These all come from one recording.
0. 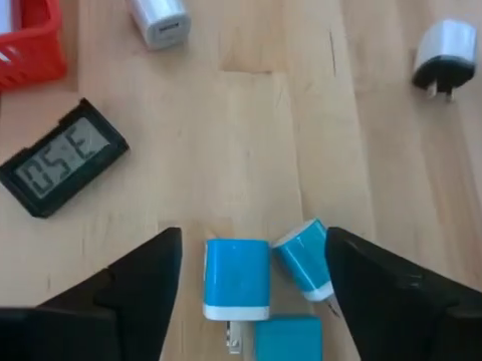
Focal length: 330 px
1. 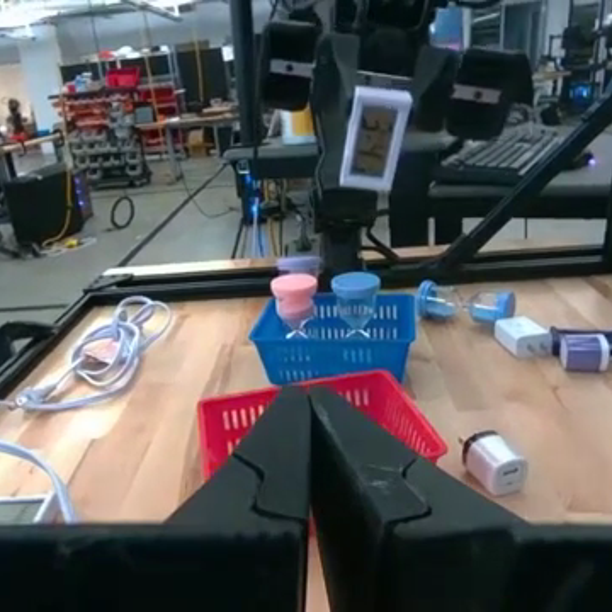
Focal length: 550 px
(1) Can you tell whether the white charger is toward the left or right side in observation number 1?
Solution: right
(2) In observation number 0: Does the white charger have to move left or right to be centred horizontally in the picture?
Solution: right
